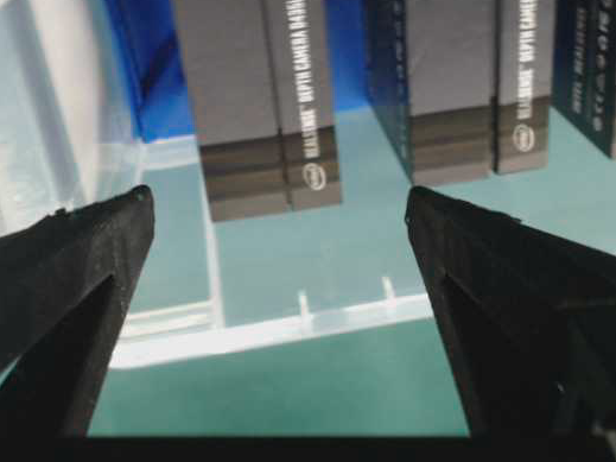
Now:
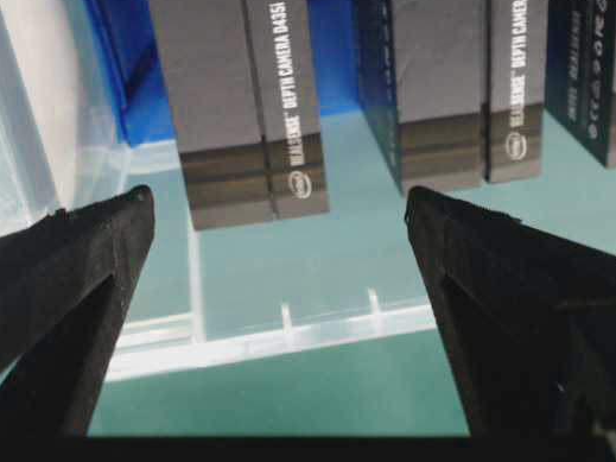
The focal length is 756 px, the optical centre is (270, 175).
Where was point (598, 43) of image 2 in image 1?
[602, 38]
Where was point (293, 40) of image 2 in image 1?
[310, 36]
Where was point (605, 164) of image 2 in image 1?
[610, 155]
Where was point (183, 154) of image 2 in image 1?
[203, 147]
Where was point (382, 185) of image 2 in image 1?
[393, 177]
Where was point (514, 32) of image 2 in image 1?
[522, 27]
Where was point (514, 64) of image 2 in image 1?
[522, 58]
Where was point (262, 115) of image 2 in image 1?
[279, 109]
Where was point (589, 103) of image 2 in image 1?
[594, 97]
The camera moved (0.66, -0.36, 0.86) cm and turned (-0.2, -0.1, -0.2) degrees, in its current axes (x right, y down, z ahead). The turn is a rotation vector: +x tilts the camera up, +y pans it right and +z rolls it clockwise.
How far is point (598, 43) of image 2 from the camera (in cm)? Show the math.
In image 1: (602, 38)
Lens distortion: small
With the camera's turn undone = (602, 38) rotated by (0.2, 0.1, 0.2) degrees = (604, 36)
Disparity in y = 36 - 43 = -7 px, too small to triangulate
Depth by eye: about 26.4 cm
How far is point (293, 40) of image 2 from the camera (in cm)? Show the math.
In image 1: (310, 36)
Lens distortion: small
With the camera's turn undone = (310, 36) rotated by (0.2, 0.1, 0.2) degrees = (312, 33)
Disparity in x = 312 - 293 = 19 px
Pixels from centre = 312 - 270 = 42 px
Depth = (focal length * move right - pixels from centre * move ahead) / disparity = (756 * 0.66 - 42 * 0.86) / 19 = (498.96 - 36.12) / 19 = 462.84 / 19 = 24.4 cm
